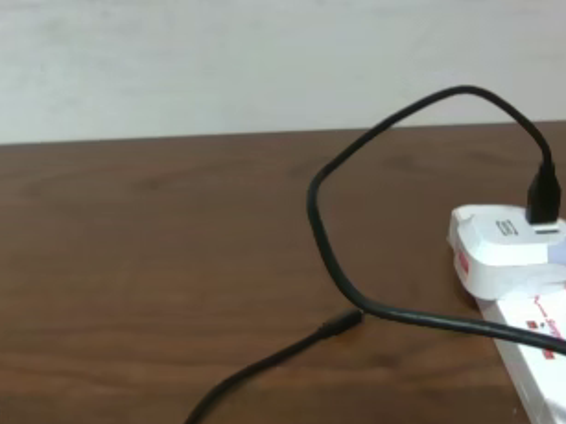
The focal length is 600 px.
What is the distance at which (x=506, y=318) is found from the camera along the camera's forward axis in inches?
12.90

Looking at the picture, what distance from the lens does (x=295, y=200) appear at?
49.9 cm

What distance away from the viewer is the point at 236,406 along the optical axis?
1.017 feet

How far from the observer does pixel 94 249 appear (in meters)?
0.448

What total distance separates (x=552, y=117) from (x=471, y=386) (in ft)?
1.273

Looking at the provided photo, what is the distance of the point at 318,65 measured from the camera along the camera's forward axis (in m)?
0.584

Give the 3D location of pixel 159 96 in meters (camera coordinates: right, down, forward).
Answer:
(-0.124, -0.116, 0.601)

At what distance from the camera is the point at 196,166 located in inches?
22.04

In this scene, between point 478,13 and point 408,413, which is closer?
point 408,413

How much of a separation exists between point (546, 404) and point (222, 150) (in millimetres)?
392

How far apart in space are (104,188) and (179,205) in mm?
82

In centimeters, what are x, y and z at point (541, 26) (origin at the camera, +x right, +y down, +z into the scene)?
(24.1, -17.3, 56.6)

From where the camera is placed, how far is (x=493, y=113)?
0.618 meters

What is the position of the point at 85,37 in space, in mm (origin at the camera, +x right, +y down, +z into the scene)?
(-189, -167, 573)

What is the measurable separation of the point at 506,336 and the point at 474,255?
0.153 ft

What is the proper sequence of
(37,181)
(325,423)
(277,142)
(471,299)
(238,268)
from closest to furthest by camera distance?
(325,423) < (471,299) < (238,268) < (37,181) < (277,142)

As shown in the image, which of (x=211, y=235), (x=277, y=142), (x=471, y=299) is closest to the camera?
(x=471, y=299)

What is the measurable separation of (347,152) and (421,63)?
4.57 inches

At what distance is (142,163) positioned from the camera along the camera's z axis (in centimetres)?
57.3

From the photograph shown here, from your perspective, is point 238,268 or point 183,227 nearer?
point 238,268

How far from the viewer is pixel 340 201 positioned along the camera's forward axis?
49.3 centimetres

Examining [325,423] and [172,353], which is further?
[172,353]

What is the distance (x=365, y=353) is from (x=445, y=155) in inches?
10.90
